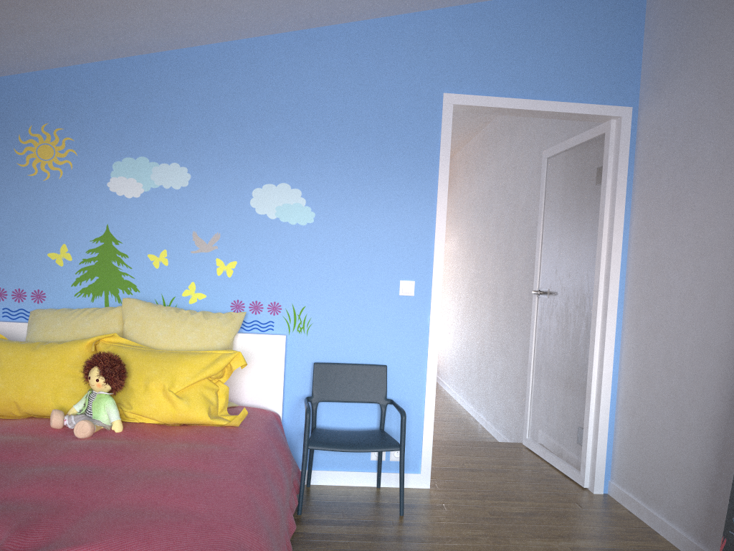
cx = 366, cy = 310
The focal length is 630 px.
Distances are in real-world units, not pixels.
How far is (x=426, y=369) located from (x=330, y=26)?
73.9 inches

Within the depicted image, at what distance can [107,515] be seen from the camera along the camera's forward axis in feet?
5.56

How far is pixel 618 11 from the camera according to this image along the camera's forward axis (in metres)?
3.40

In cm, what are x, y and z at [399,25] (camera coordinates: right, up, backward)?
(17, 150, -333)

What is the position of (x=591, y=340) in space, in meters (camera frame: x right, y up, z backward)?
(1.27, -0.17, -3.60)

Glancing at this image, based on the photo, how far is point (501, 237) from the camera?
19.8ft

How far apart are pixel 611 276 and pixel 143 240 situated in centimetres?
252

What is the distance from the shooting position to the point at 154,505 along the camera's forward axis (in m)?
1.79

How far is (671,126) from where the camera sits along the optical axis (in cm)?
310

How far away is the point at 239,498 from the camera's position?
200 centimetres

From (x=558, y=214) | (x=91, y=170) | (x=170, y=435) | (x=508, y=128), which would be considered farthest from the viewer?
(x=508, y=128)

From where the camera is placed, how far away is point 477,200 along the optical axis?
710 cm

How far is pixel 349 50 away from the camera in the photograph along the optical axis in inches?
131

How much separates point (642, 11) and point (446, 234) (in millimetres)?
5420

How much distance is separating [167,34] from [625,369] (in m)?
2.91

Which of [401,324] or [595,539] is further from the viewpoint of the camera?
[401,324]

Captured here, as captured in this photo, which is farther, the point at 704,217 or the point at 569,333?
the point at 569,333

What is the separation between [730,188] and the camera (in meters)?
2.61

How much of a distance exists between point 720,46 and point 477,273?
423 cm

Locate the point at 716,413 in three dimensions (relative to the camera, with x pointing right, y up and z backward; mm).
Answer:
(1448, -427, -2630)

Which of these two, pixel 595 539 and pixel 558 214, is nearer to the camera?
pixel 595 539

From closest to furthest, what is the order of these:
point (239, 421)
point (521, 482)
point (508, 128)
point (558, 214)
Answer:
1. point (239, 421)
2. point (521, 482)
3. point (558, 214)
4. point (508, 128)

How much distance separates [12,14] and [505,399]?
4502 mm
